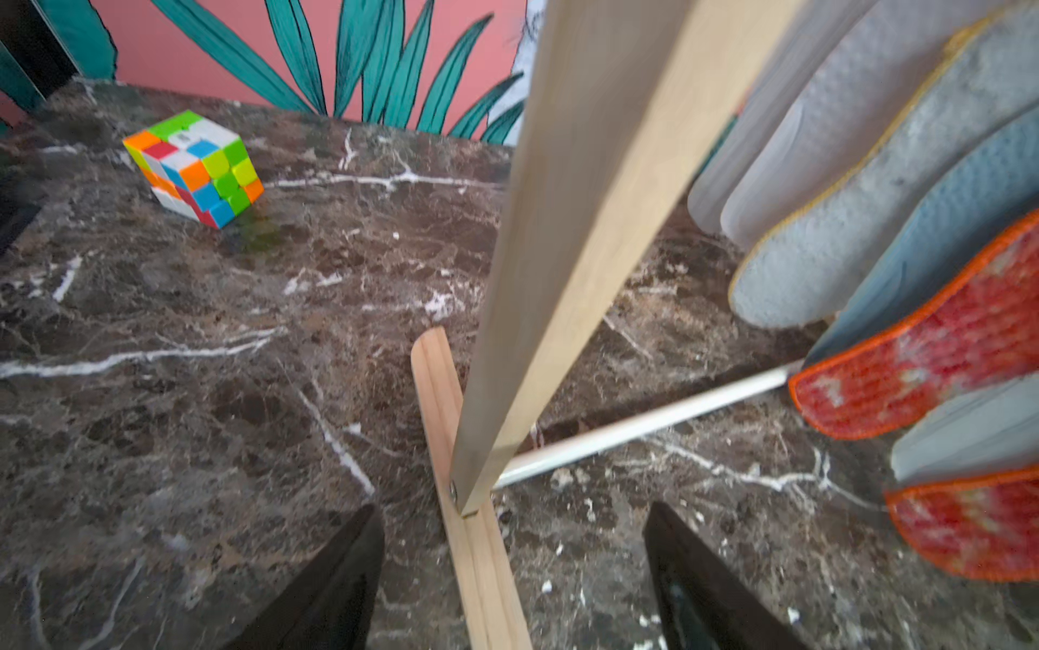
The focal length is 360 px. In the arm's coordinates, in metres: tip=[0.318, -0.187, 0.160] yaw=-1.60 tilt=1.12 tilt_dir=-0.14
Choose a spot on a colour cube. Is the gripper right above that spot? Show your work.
Colour cube: at (194, 168)
Going straight down, the gripper lands at: (458, 566)
Error right in the picture ~ -0.221 m
Error up in the picture ~ 0.232 m
Picture right, in the arm's axes = (cos(yaw), sin(yaw)) = (cos(-1.60), sin(-1.60)) = (-0.029, -1.000)
Picture up, in the arm's axes = (-sin(yaw), cos(yaw)) = (1.000, -0.029)
Move = error right * picture right + error up * picture up = -0.221 * (-0.029, -1.000) + 0.232 * (1.000, -0.029) = (0.238, 0.214) m
Target = tip + move = (0.318, -0.187) + (0.238, 0.214) = (0.556, 0.027) m
Distance to move = sqrt(0.238**2 + 0.214**2) = 0.320 m
Lined up (within 0.02 m)? 0.320 >= 0.02, so no
